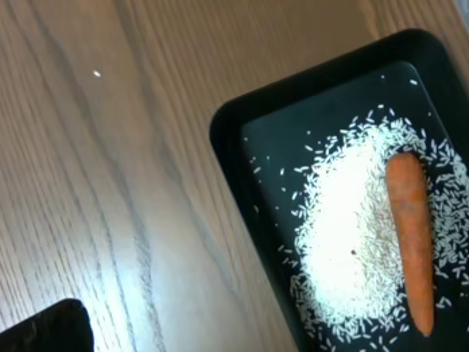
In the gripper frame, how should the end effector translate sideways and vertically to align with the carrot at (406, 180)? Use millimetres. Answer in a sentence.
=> The gripper should go 83 millimetres right and 80 millimetres down.
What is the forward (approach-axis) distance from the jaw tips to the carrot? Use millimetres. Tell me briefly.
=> Close to 218 millimetres.
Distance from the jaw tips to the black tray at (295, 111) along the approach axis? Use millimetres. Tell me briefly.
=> About 267 millimetres, forward only.
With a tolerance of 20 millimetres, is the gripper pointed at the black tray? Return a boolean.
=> False
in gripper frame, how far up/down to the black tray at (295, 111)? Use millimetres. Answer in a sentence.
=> It's 43 millimetres down in the gripper's frame.
